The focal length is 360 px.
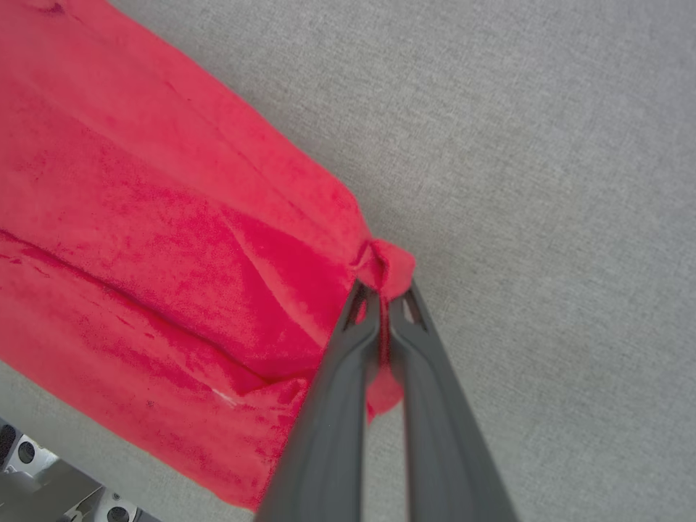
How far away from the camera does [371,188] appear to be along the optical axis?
0.191m

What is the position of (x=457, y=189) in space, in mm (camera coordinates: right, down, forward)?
(59, -39, 186)

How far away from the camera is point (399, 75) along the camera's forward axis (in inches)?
7.55

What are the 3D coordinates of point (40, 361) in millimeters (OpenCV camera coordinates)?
(-183, 60, 220)

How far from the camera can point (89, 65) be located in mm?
205

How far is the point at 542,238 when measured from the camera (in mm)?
182

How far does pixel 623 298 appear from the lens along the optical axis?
17.7 cm

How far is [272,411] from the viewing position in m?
0.194

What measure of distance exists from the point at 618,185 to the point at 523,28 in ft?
0.339

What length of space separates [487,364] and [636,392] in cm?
8.4

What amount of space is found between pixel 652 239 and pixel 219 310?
24.1cm

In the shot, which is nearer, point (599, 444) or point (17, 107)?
point (599, 444)

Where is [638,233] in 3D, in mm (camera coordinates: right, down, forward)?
(158, -15, 177)

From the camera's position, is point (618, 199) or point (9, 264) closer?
point (618, 199)

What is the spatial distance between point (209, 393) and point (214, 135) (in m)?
0.141

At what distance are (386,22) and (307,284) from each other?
6.05 inches

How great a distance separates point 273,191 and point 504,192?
4.88 inches

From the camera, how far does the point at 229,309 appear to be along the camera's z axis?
20.0 centimetres

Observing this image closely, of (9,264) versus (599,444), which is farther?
(9,264)

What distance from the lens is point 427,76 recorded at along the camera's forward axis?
19.0cm

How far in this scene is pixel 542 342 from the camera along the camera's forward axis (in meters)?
0.181
